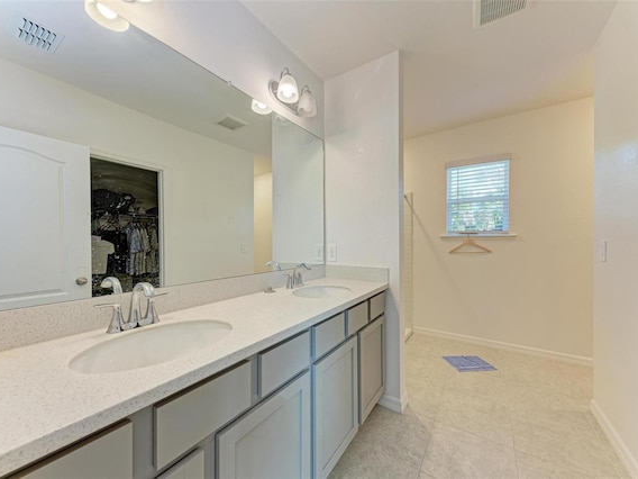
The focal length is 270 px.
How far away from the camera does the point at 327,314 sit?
1194mm

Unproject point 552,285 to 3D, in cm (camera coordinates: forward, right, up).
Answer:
(252, 228, -44)

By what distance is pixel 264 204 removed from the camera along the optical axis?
1.76 metres

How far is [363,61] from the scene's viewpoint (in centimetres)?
194

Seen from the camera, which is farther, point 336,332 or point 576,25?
point 576,25

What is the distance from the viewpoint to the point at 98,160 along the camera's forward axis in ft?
3.34

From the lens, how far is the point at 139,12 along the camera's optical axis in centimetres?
112

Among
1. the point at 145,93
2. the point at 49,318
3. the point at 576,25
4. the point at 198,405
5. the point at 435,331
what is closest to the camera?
the point at 198,405

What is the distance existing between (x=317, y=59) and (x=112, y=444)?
2.26 m

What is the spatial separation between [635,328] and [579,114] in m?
2.09

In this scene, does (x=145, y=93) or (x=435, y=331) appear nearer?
(x=145, y=93)

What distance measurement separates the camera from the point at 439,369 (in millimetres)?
2383

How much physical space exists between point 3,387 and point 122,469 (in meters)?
0.34

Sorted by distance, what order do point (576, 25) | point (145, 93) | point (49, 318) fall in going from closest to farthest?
1. point (49, 318)
2. point (145, 93)
3. point (576, 25)

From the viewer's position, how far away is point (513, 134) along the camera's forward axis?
8.78ft

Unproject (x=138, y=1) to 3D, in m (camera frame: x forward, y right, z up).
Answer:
(1.11, -0.74, 0.97)

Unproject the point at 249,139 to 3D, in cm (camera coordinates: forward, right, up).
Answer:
(165, -42, 61)

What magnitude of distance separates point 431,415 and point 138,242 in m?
2.01

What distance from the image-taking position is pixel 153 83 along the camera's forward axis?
47.8 inches

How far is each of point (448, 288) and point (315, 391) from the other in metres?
2.46

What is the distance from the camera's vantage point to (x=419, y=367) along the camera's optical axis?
8.00ft

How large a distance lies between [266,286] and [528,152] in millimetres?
2845

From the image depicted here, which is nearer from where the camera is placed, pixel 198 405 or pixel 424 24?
pixel 198 405
